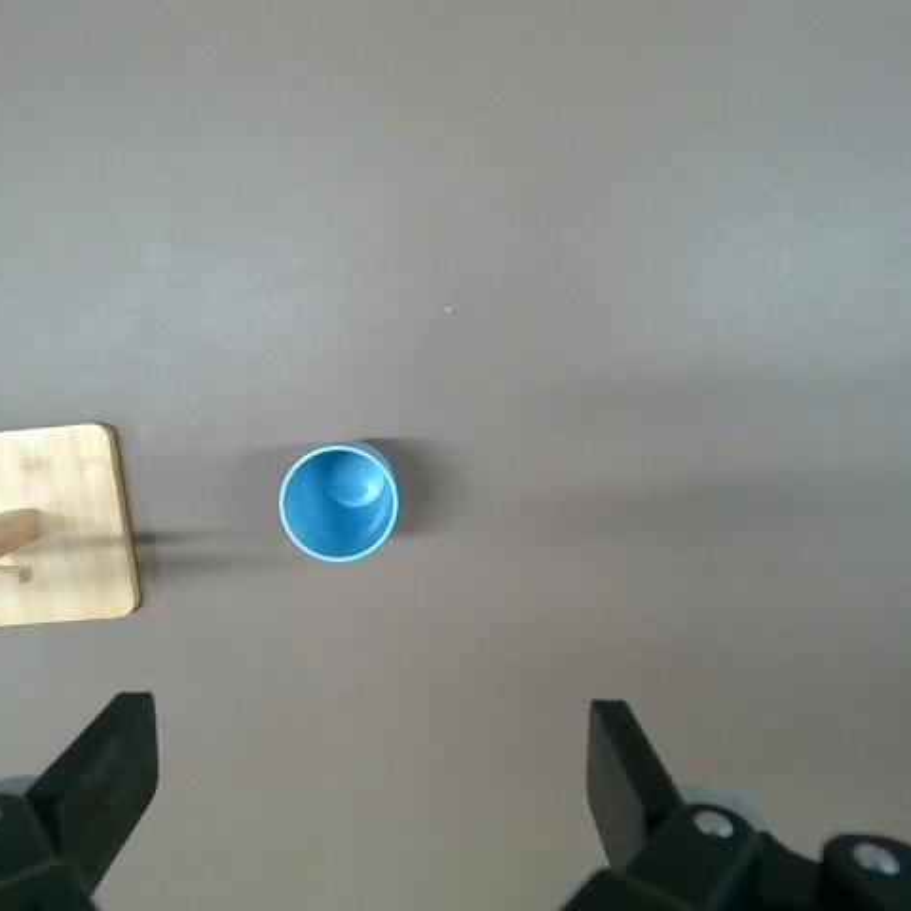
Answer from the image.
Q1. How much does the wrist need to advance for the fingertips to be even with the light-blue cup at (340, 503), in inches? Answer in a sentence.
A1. Measured along the approach axis, the fingertips are short of the light-blue cup at (340, 503) by 16.3in.

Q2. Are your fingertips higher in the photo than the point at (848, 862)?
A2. Yes.

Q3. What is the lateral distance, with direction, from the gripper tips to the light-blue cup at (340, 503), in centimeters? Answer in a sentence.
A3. The sideways correction needed to align the end effector with the light-blue cup at (340, 503) is 5.2cm to the left.

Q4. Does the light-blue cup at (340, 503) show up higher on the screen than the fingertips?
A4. Yes.

